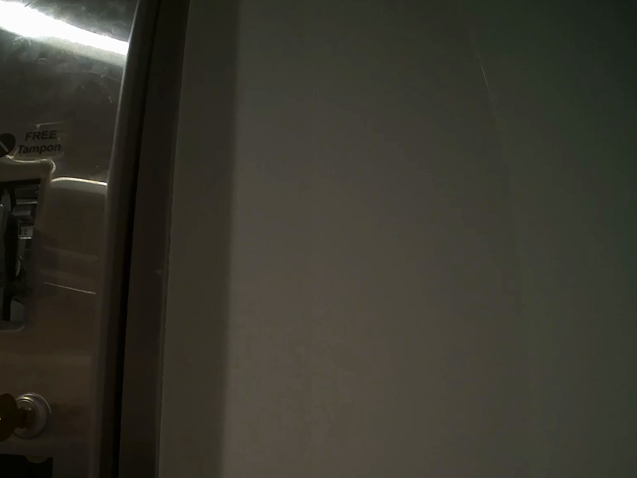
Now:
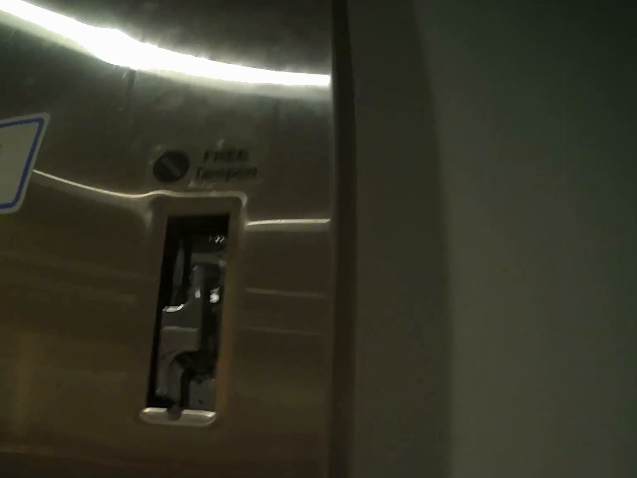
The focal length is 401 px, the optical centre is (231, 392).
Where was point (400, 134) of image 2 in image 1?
[221, 95]
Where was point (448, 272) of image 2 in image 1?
[252, 210]
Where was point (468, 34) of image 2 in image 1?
[305, 1]
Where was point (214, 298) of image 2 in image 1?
[24, 236]
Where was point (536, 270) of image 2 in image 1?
[334, 205]
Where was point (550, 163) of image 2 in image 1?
[363, 111]
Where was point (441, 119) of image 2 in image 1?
[261, 80]
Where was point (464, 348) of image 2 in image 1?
[262, 273]
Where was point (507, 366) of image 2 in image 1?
[300, 287]
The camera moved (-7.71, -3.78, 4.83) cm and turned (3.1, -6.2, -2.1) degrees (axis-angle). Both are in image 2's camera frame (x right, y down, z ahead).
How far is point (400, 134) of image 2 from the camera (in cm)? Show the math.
In image 1: (221, 95)
Lens distortion: too large to triangulate
Estimated depth ≈ 23.5 cm
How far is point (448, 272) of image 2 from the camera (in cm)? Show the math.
In image 1: (252, 210)
Lens distortion: too large to triangulate
Estimated depth ≈ 22.0 cm
